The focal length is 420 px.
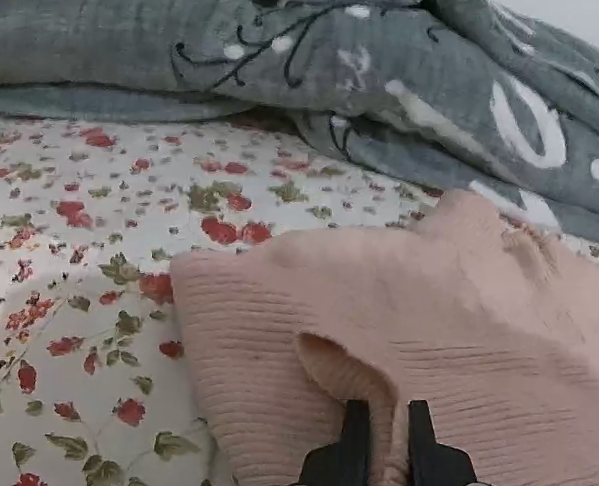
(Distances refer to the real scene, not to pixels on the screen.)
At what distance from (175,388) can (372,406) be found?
0.074 meters

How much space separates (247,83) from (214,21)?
57 mm

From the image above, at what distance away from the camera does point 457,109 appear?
0.992 feet

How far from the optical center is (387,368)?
0.121 m

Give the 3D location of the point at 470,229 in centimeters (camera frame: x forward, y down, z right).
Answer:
(24.9, -1.0, 10.6)

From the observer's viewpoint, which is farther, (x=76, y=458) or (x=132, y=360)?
(x=132, y=360)

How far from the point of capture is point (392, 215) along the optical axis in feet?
0.957

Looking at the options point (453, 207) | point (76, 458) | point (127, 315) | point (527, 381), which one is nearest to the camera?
point (76, 458)

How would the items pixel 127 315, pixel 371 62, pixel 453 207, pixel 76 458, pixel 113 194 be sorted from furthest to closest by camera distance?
1. pixel 371 62
2. pixel 453 207
3. pixel 113 194
4. pixel 127 315
5. pixel 76 458

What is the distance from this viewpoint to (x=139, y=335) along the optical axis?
0.508ft

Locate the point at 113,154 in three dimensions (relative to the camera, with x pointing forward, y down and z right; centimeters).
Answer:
(28.4, -6.7, -13.7)

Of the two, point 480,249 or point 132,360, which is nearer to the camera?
point 132,360

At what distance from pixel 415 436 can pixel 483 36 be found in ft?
1.164

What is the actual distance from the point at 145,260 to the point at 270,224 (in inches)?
3.31

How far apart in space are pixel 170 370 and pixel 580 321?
0.233 metres

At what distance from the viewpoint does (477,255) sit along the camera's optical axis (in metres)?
0.235

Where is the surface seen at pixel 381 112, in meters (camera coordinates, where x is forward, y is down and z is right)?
(0.322, -0.105, 0.061)

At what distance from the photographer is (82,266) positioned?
0.582 feet

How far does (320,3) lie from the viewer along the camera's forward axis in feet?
0.965

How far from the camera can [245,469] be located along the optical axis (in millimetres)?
108

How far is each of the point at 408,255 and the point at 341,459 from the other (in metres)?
0.150

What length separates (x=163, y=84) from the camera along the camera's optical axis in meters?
0.317

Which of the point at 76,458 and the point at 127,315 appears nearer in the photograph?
the point at 76,458
